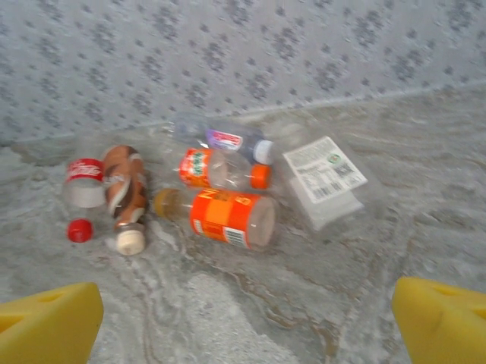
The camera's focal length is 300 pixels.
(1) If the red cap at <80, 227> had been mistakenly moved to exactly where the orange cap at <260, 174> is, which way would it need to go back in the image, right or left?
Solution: Left.
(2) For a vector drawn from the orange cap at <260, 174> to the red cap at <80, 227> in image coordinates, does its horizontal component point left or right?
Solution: Left.
